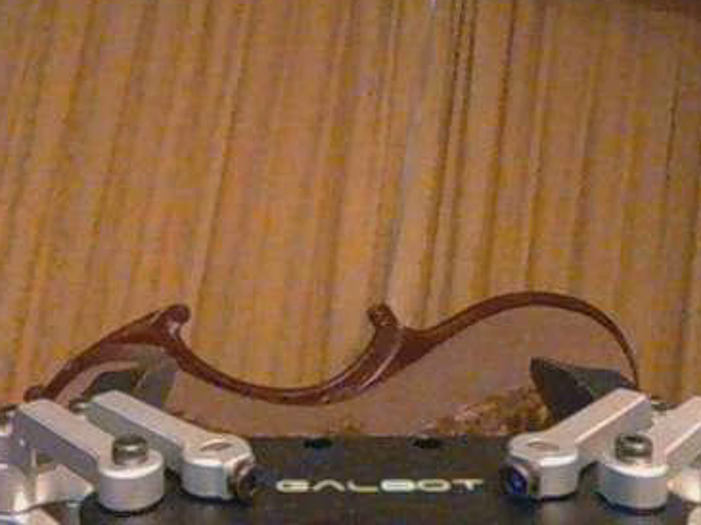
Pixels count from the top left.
[request] How far off is pixel [663, 16] from whoever took this picture, in centimeters? Digits only.
[reply] 294
[request] How far off is pixel [244, 48] from whoever took this picture, in centimeters? Digits only.
[reply] 256
[request] How far off is pixel [462, 169] from whoever took this picture, in centimeters? Digits only.
[reply] 274
[request] How far off is pixel [420, 125] from whoever took this picture, in centimeters? Digits only.
[reply] 269
[request] How far off is pixel [573, 45] from whoever took this picture, in centimeters? Digits only.
[reply] 285
[request] How far off is pixel [4, 228] from whoever took this picture, in centimeters? Digits only.
[reply] 240
[request] Guess how far pixel [83, 290] is from the lens. Report lengths in centimeters. Digits only.
[reply] 247
